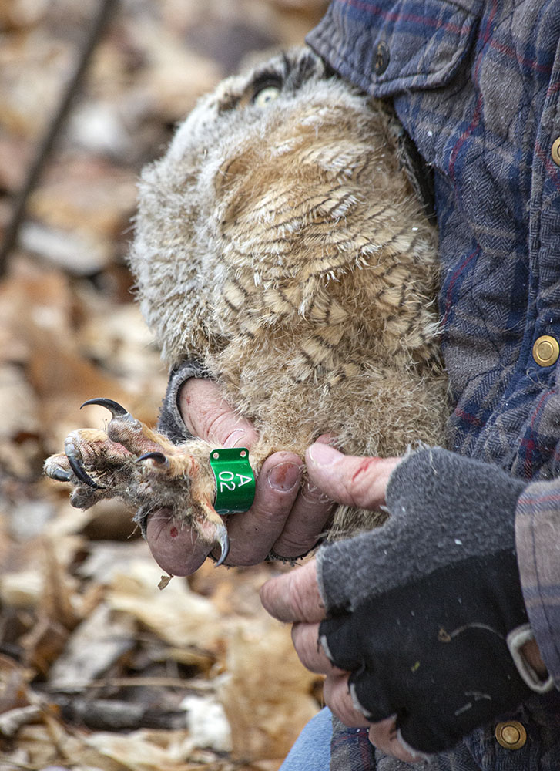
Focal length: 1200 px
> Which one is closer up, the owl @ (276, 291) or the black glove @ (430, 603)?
the black glove
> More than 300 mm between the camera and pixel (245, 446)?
yep
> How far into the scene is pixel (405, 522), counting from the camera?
44.2 cm
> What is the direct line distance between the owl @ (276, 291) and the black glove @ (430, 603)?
16.7 cm
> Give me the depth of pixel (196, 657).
77.9 cm
